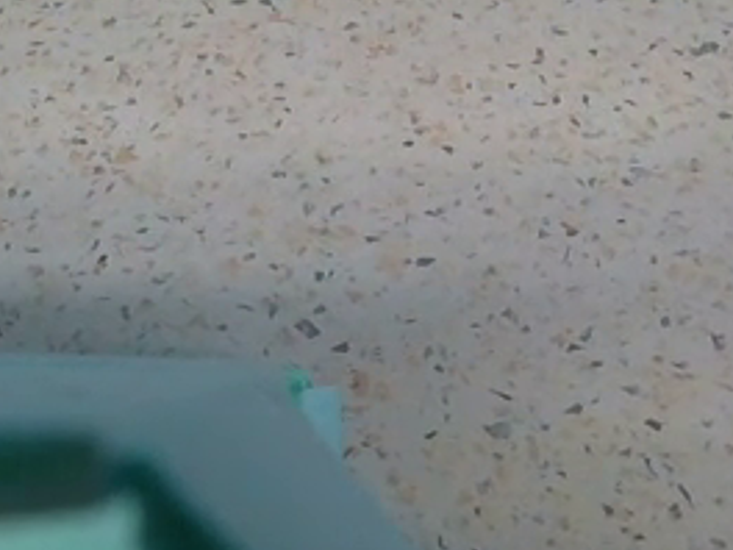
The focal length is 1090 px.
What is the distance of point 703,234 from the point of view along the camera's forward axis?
0.227 m

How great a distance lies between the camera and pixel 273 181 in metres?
0.232

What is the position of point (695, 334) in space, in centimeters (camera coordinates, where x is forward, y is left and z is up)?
(21.2, -6.1, -1.1)

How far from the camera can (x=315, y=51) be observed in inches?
10.09

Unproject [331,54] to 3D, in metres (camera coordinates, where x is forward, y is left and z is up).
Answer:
(0.256, 0.009, 0.052)

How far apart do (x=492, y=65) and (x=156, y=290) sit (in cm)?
9.7

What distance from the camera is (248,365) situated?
20.3 cm

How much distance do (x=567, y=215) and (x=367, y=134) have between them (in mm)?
46

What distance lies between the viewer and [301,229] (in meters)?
0.224

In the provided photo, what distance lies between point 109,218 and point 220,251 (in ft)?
0.084

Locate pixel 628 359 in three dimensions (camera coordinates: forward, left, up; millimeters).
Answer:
(209, -48, -16)

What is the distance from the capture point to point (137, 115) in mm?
242

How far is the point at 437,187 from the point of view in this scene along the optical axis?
23.2cm

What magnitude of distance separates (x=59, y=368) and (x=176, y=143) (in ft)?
0.207

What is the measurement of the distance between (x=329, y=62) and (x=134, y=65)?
0.150 feet

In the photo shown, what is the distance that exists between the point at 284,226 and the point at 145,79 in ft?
0.182

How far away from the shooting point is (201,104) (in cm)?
24.5

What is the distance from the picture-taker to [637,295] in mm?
217
